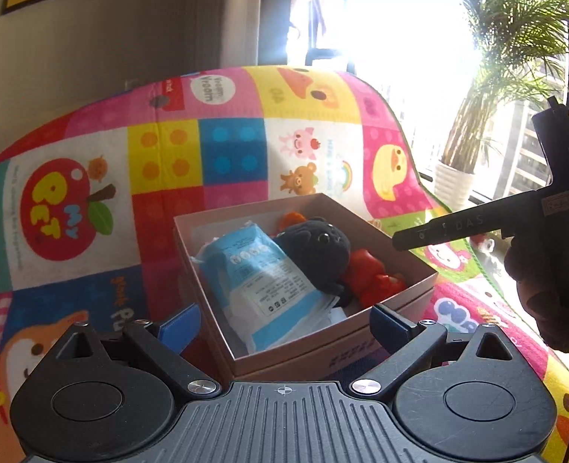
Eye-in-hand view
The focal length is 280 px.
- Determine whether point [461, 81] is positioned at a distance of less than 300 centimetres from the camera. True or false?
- true
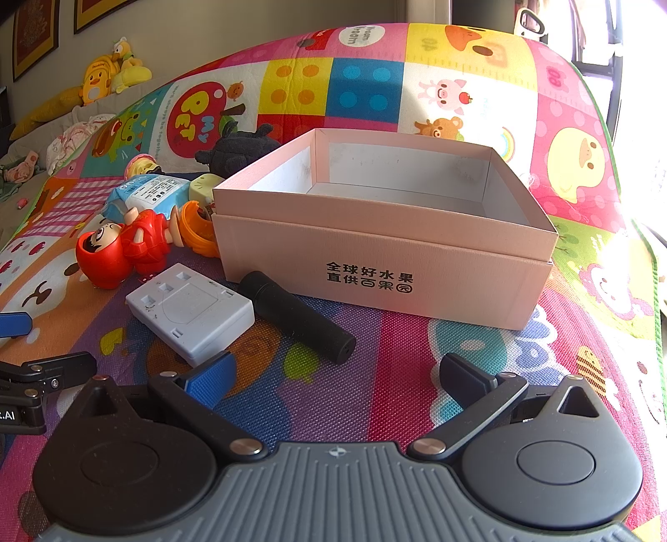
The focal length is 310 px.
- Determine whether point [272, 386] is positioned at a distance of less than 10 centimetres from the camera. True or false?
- false
